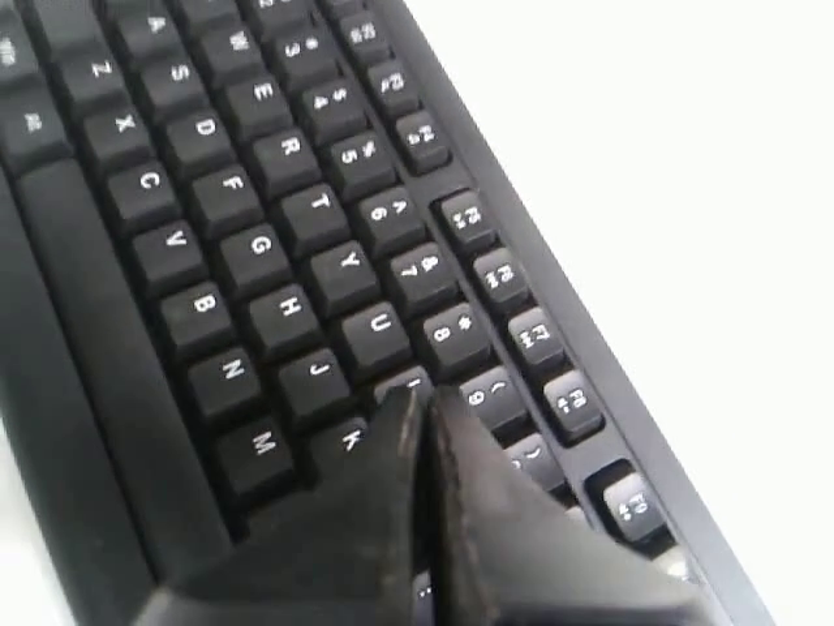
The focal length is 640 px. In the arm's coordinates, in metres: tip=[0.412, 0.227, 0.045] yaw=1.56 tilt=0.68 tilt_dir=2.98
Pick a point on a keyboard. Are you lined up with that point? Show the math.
Keyboard: pixel (265, 224)
Where the gripper would land, going straight down: (401, 473)
Gap right in the image: about -0.038 m
Gap up in the image: about 0.063 m
Image right, in the arm's axes = (cos(yaw), sin(yaw)) = (cos(1.56), sin(1.56)) = (0.011, 1.000)
Image up, in the arm's axes = (-sin(yaw), cos(yaw)) = (-1.000, 0.011)
Move = gap right * image right + gap up * image up = -0.038 * (0.011, 1.000) + 0.063 * (-1.000, 0.011) = (-0.063, -0.037) m
New position = tip + move = (0.412, 0.227) + (-0.063, -0.037) = (0.349, 0.190) m
Length of the move = sqrt((-0.063)^2 + (-0.037)^2) = 0.073 m
Lined up (within 0.02 m)? 0.073 >= 0.02, so no
